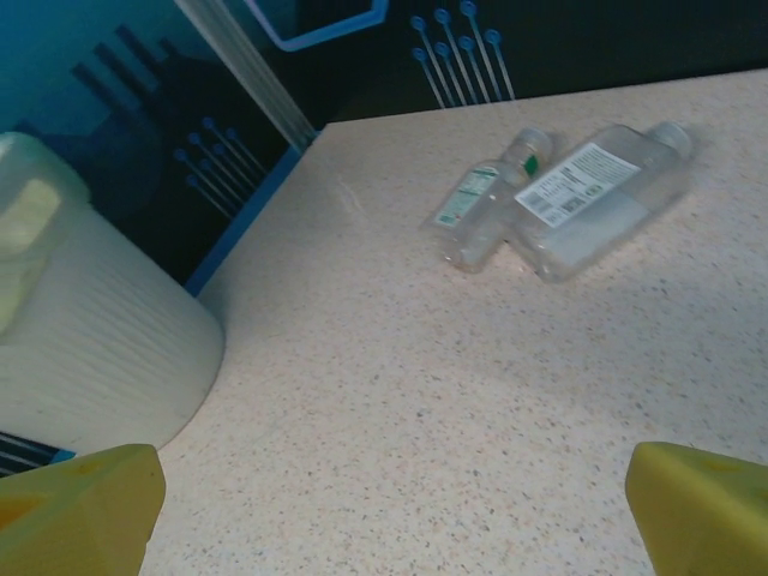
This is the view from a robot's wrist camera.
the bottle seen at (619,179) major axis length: 16.7 cm.
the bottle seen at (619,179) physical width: 9.0 cm.
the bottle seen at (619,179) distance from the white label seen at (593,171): 2.8 cm.
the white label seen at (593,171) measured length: 8.2 cm.
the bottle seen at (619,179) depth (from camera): 37.4 cm.
